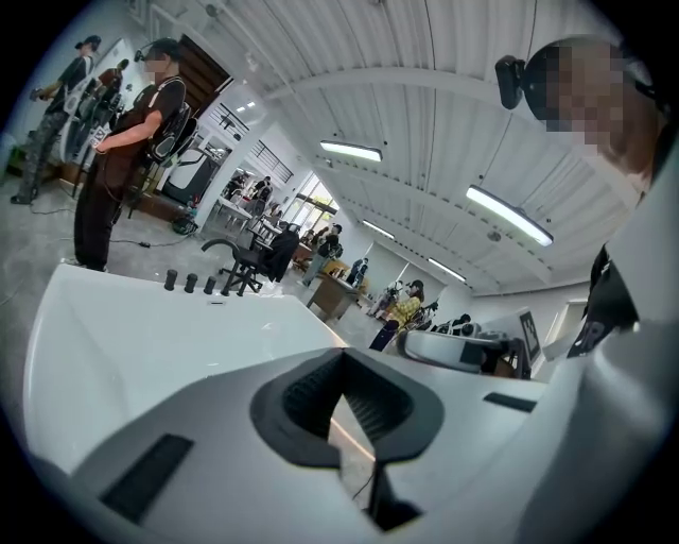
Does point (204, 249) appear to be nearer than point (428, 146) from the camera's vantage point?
Yes

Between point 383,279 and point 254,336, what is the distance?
13.162 feet

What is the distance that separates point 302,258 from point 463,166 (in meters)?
3.968

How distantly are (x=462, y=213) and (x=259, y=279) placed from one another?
3.335 meters

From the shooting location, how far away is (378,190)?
3.220 metres

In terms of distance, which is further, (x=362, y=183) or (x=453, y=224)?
(x=362, y=183)

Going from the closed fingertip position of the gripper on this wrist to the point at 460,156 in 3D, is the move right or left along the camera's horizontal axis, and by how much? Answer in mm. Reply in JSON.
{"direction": "right", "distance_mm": 1377}

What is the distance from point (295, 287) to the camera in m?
3.078

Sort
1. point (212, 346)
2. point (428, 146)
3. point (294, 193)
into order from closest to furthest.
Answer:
point (212, 346), point (428, 146), point (294, 193)

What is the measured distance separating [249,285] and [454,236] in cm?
376.2

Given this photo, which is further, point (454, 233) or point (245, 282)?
point (454, 233)

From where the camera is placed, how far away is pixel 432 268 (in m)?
4.146

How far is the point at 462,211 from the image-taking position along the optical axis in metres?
2.059

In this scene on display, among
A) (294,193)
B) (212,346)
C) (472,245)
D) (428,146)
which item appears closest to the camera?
(212,346)

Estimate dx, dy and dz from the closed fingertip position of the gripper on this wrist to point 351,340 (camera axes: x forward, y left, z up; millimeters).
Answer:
(2353, -184, -1066)

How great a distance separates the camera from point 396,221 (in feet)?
13.359

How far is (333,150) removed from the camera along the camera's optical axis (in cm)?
213.9

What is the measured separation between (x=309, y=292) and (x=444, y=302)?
361.9 cm

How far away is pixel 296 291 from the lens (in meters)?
2.944

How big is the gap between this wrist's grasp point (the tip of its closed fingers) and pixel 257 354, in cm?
67.0

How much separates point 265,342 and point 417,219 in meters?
3.661

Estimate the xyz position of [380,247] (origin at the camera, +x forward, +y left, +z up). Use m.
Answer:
(4.425, -1.144, 0.679)

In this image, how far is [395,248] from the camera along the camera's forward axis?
4345 millimetres

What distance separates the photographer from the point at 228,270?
181.9 cm

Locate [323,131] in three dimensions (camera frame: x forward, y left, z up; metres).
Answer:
(2.225, 0.285, 2.387)

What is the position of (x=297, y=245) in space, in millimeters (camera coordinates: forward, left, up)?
(1934, 521, 311)

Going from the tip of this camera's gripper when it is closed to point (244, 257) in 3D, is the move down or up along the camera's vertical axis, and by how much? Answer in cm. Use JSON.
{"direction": "up", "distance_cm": 20.2}
